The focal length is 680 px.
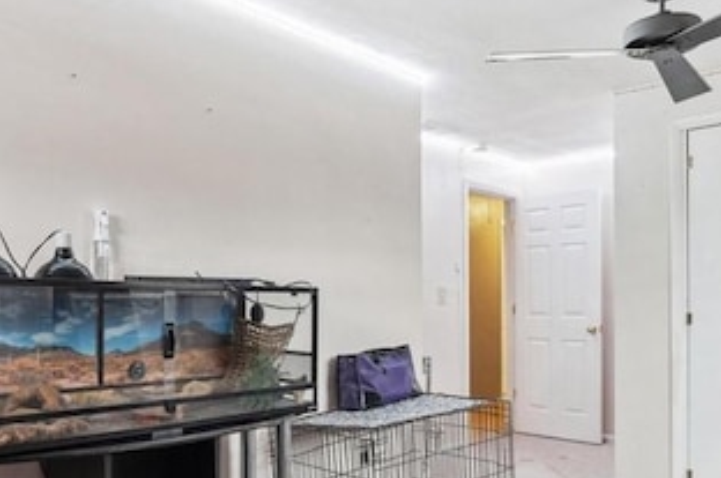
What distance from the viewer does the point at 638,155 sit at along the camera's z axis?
13.1 ft

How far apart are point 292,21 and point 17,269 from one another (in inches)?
64.7

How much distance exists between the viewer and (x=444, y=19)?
308cm

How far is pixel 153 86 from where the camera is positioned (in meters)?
2.66

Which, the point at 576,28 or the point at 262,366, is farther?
the point at 576,28

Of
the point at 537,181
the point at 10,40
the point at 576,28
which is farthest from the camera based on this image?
the point at 537,181

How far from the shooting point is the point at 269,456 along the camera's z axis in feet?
9.41

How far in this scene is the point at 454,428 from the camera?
4023mm

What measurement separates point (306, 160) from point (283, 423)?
131 centimetres

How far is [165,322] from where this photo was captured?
202 centimetres

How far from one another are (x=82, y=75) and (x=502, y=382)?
4841 mm

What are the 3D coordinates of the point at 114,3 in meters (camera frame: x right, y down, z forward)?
(-0.89, -0.84, 2.57)

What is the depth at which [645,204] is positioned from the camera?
393 cm

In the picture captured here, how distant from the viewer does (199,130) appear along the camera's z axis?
9.18ft

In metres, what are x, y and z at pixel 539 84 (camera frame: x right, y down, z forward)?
(1.02, -0.86, 3.92)

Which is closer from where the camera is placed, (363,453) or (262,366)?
(262,366)

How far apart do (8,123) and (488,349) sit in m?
4.91

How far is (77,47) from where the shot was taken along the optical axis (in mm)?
2452

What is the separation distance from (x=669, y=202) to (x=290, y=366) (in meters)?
2.53

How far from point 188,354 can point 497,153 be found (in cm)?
404

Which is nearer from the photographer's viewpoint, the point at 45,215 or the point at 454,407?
the point at 45,215

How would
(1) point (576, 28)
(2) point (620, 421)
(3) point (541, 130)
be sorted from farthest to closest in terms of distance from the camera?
1. (3) point (541, 130)
2. (2) point (620, 421)
3. (1) point (576, 28)

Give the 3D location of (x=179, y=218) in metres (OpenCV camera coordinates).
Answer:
(-0.71, -0.07, 2.69)
